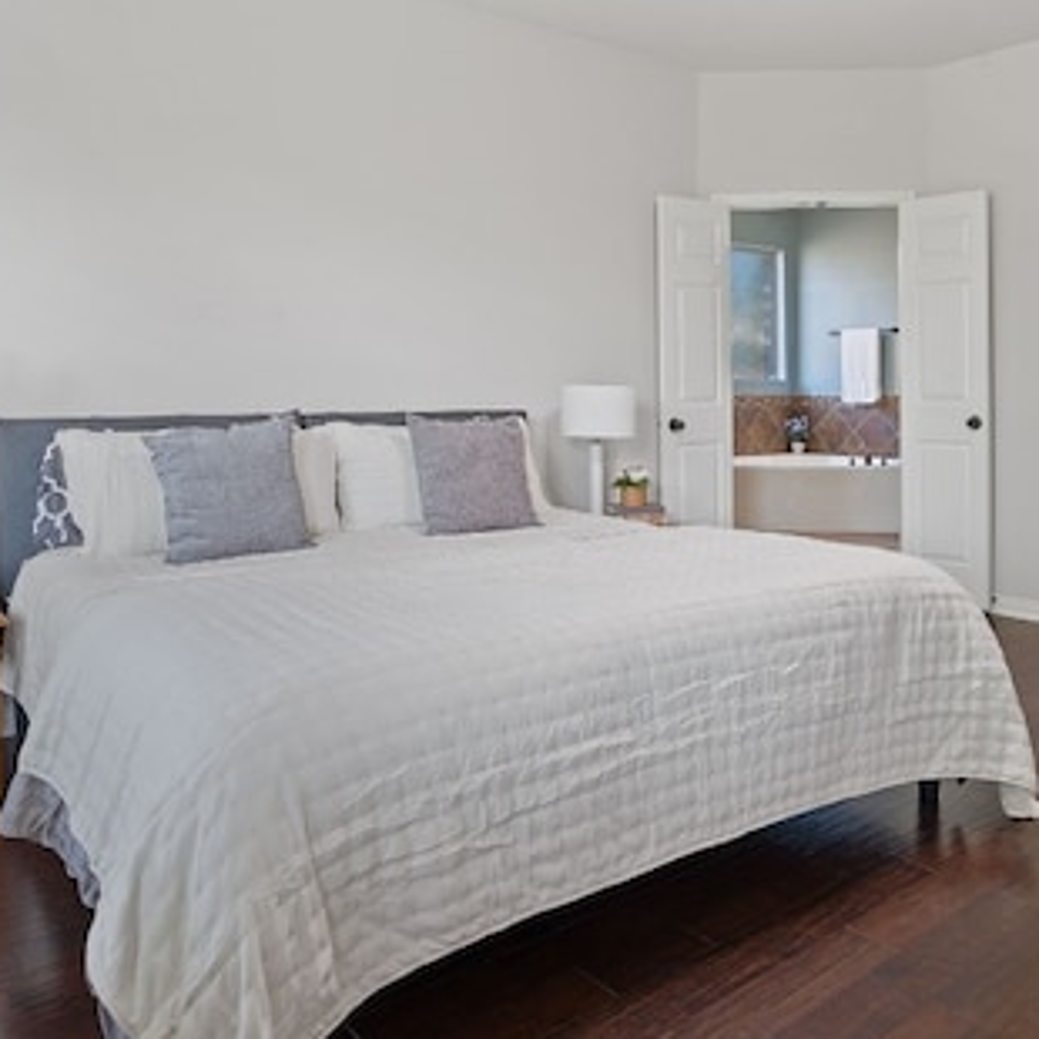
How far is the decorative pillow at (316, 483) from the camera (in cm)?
358.4
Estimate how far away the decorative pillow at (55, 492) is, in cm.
328.9
